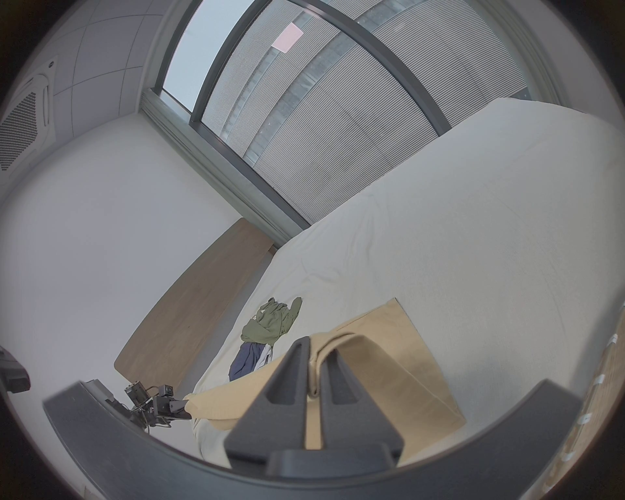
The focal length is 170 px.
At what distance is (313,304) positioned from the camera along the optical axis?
1.701ft

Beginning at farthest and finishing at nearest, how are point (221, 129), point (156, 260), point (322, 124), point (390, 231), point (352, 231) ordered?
point (221, 129)
point (322, 124)
point (156, 260)
point (352, 231)
point (390, 231)

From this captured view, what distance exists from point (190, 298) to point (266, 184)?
1.162 m

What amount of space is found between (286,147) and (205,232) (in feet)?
3.234

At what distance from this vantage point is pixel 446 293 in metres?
0.230

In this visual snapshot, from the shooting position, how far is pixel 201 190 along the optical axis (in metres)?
1.360

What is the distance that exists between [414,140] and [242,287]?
1.651 metres

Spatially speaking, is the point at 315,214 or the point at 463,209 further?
the point at 315,214

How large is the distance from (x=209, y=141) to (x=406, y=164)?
1.610 metres

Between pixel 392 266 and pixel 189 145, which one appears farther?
pixel 189 145

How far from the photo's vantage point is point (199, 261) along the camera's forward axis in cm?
109.1

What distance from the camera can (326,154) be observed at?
4.024ft

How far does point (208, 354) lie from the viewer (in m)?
0.851

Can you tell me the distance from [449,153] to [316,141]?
98.3 centimetres

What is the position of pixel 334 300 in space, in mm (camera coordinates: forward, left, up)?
(454, -64, -136)

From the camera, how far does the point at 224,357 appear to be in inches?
28.33

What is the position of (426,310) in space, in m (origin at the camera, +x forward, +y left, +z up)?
(0.241, -0.194, -0.099)

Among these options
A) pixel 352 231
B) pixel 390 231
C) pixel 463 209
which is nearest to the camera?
pixel 463 209

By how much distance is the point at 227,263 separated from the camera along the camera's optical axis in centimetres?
120.8

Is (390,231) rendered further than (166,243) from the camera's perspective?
No

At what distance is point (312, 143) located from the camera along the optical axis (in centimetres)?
119.9

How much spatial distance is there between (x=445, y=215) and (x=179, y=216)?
1.621m

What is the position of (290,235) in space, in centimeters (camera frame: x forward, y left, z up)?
(157.2, 19.4, 14.4)
